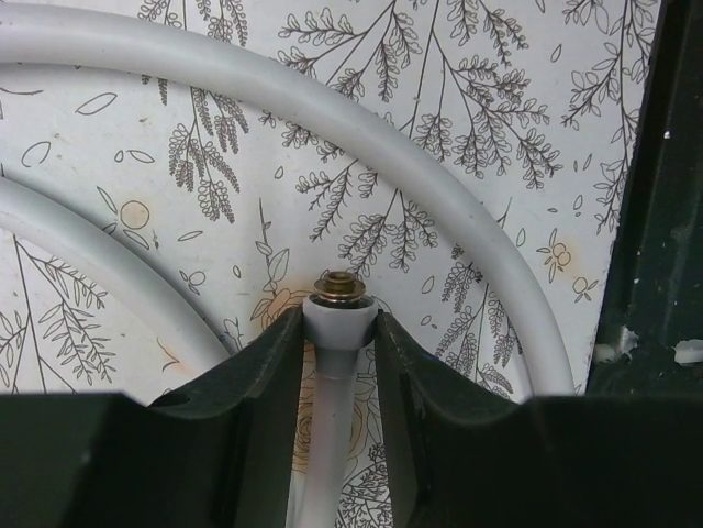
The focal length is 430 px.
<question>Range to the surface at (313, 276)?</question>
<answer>14.8 centimetres</answer>
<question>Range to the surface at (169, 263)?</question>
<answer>14.2 centimetres</answer>
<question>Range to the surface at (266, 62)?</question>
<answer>12.3 centimetres</answer>
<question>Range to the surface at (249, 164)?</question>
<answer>13.8 centimetres</answer>
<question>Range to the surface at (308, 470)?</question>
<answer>15.3 centimetres</answer>
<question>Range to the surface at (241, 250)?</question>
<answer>14.4 centimetres</answer>
